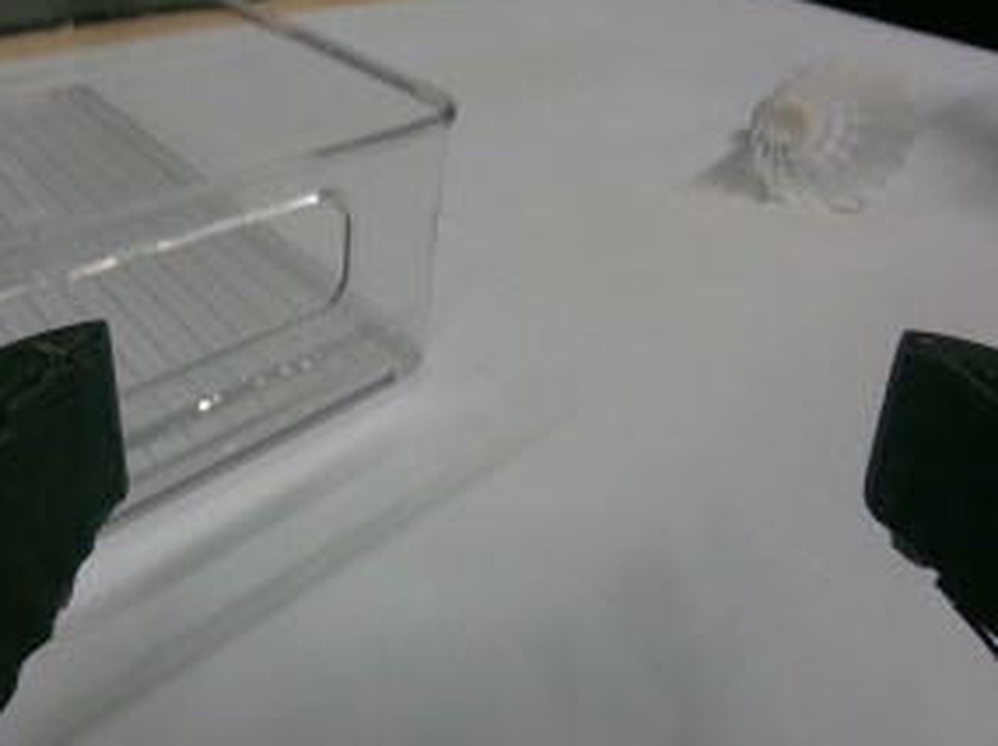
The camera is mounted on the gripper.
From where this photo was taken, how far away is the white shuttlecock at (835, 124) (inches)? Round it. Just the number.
13

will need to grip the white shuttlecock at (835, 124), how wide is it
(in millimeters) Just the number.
62

